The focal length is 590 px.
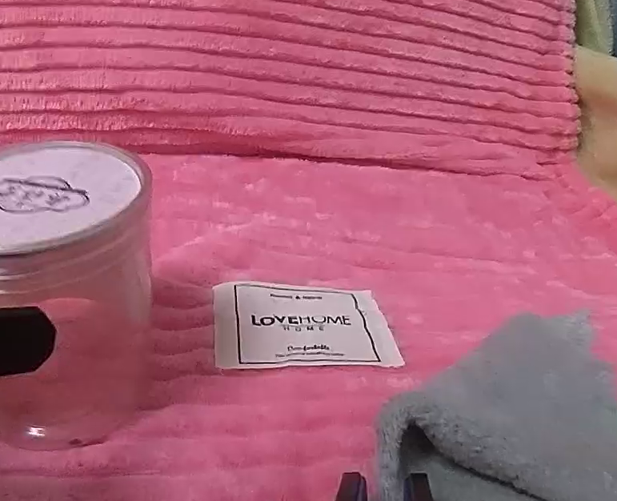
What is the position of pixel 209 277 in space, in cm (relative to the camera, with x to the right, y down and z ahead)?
(-5.7, 1.4, 34.3)

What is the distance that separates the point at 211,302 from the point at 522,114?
41.0cm

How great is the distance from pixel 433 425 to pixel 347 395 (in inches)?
3.18

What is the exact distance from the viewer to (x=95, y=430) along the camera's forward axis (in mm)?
219

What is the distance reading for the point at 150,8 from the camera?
47.4 centimetres

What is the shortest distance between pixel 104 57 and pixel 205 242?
0.21m

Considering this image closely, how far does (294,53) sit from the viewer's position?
517mm

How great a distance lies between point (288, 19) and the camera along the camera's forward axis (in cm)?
51.1

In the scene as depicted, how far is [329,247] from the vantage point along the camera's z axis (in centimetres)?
38.1

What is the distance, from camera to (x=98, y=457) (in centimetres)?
21.6

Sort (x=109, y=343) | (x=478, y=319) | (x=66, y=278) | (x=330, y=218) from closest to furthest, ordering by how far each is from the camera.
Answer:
(x=66, y=278) → (x=109, y=343) → (x=478, y=319) → (x=330, y=218)

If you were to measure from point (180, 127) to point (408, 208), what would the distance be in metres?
0.20

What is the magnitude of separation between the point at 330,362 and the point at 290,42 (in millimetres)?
340

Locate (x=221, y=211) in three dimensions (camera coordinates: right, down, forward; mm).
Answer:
(-64, -29, 438)

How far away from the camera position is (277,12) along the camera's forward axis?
1.665 feet

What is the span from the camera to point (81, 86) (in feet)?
1.54

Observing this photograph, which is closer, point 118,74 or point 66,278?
point 66,278

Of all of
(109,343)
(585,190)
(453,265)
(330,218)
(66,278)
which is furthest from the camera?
(585,190)

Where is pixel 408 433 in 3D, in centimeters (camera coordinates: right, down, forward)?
(3.0, 5.6, 17.6)

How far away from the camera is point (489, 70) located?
0.57m

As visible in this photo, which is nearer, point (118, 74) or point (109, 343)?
point (109, 343)

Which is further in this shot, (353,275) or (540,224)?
(540,224)

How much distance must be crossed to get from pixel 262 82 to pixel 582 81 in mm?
316
